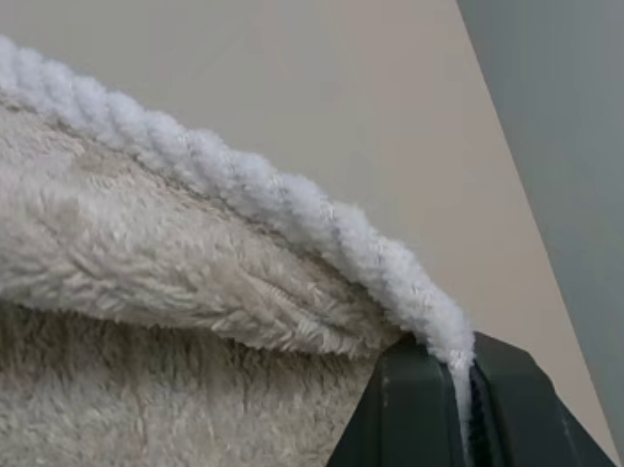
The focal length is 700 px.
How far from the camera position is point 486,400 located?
0.08 metres

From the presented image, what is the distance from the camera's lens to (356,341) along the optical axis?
0.297ft

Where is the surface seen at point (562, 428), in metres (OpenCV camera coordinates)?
(0.026, 0.020, 0.071)

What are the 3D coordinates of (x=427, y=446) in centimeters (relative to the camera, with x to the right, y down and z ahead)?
(1.1, 2.1, 6.8)

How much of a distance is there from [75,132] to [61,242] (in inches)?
1.08

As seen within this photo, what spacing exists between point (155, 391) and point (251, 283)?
0.02m

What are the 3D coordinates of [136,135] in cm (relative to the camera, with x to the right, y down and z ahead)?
(-2.4, -1.4, 10.2)

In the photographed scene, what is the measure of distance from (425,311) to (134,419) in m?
0.04

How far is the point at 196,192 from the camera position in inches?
3.80

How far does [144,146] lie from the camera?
101mm

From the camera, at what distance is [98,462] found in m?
0.10

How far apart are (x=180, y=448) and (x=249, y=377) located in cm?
1.3

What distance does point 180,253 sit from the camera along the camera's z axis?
0.09 meters

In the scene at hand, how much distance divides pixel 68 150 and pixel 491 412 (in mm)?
68

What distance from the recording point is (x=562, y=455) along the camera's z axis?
0.221 ft

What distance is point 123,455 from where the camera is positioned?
0.10 m

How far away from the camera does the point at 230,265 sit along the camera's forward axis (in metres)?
0.09
